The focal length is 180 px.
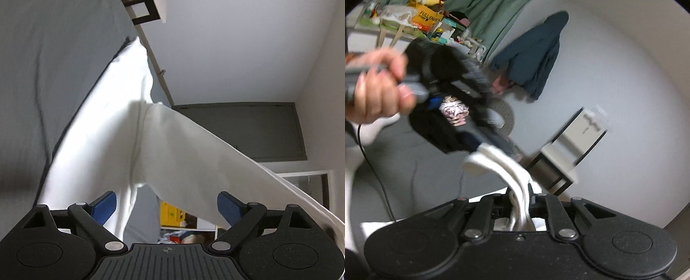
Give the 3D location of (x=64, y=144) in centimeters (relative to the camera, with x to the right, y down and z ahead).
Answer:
(-12.5, 0.4, 18.5)

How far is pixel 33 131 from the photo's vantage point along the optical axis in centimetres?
14.2

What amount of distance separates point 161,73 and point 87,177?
2010 millimetres

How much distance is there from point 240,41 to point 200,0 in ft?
1.975

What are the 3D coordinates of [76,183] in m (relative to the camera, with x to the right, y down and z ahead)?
(-0.119, 0.052, 0.199)

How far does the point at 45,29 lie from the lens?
14.1 cm

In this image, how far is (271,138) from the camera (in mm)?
2207

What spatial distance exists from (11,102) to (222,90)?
2.376 meters

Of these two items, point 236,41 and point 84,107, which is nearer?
point 84,107

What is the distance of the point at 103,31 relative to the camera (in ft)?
0.861

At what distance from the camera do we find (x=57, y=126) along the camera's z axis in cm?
17.9

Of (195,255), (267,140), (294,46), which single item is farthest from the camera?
(267,140)

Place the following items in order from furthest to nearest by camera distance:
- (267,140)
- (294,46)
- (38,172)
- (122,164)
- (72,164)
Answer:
(267,140)
(294,46)
(122,164)
(72,164)
(38,172)

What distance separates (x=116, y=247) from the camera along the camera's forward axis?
0.057m

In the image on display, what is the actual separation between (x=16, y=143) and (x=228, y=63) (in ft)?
6.783

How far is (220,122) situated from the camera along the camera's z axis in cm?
241.8

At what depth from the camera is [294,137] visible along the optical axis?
2.140 metres

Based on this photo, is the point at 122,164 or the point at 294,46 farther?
the point at 294,46

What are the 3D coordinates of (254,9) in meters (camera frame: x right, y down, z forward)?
(0.712, -1.150, 1.174)

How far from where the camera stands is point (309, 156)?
6.534ft

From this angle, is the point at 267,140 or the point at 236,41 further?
the point at 267,140

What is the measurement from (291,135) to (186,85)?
5.210ft

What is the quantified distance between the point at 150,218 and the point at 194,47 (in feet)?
5.566
